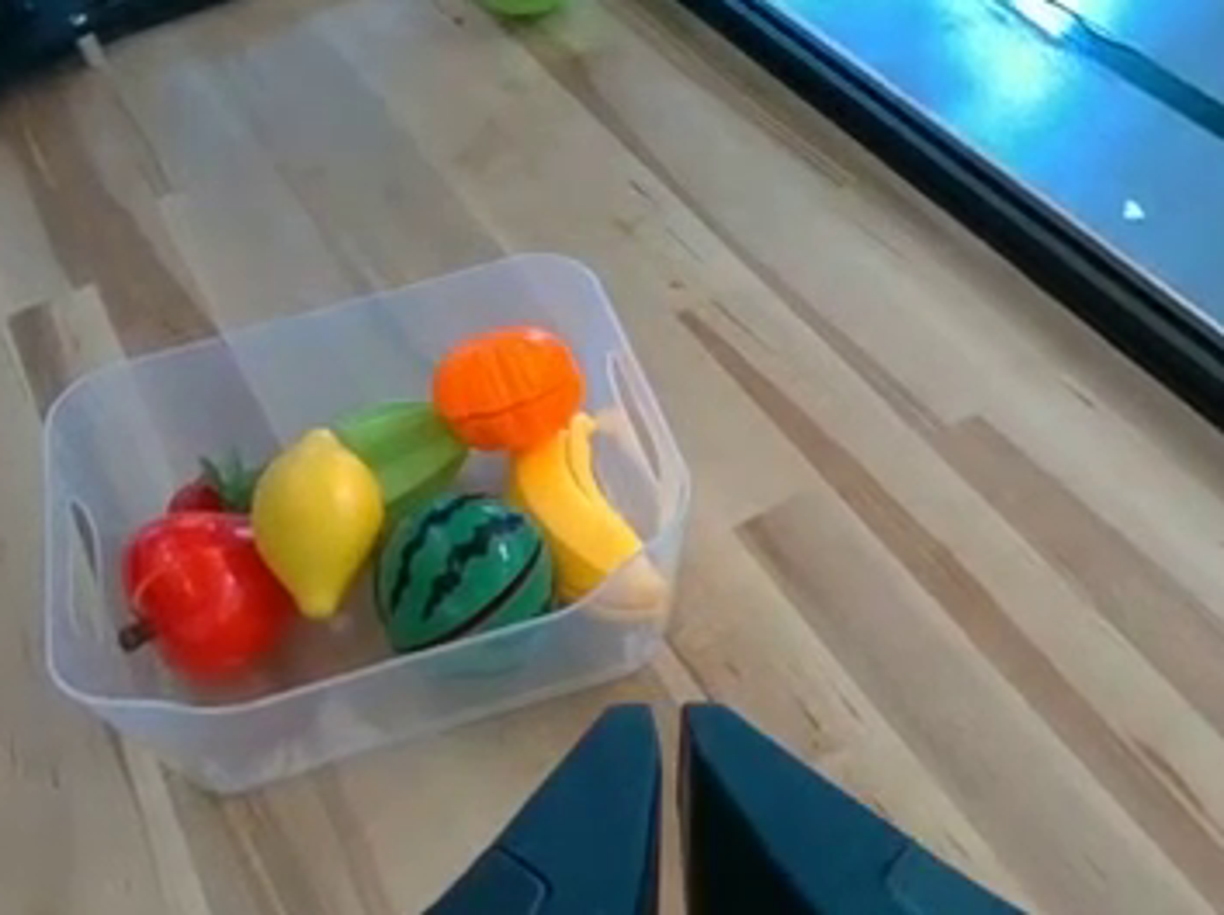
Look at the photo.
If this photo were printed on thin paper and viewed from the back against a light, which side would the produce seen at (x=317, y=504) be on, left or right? Right.
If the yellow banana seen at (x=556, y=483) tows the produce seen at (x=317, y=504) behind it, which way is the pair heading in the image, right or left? Right.
